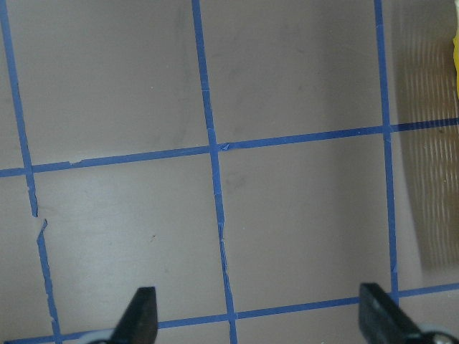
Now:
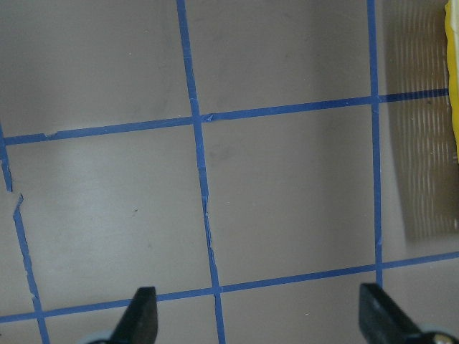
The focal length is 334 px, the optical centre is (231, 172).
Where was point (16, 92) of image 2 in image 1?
[45, 123]
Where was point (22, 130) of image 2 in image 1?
[49, 158]
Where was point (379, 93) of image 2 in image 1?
[391, 123]
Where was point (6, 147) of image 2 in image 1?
[34, 174]
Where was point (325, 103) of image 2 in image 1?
[338, 132]
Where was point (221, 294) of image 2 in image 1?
[236, 320]
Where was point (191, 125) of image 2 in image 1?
[208, 154]
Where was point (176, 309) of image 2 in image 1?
[191, 335]
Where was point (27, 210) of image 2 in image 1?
[50, 234]
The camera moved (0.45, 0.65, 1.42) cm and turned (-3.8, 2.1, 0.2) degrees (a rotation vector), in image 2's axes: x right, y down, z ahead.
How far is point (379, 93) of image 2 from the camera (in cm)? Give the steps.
Match in image 1: (391, 123)
Lens distortion: small
Without the rotation = (391, 123) rotated by (3.8, -2.1, -0.2) degrees = (378, 101)
Disparity in y = 101 - 93 = 8 px, too small to triangulate
Estimated depth ≈ 44.5 cm
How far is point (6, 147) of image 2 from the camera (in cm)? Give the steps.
Match in image 1: (34, 174)
Lens distortion: small
Without the rotation = (34, 174) rotated by (3.8, -2.1, -0.2) degrees = (17, 152)
Disparity in x = 17 - 6 = 11 px
Pixels from centre = 17 - 231 = -214 px
Depth = (focal length · move right - pixels from centre · move ahead) / disparity = (334 · 0.45 - (-214) · 1.42) / 11 = (150.3 - (-303.88)) / 11 = 454.18 / 11 = 41.3 cm
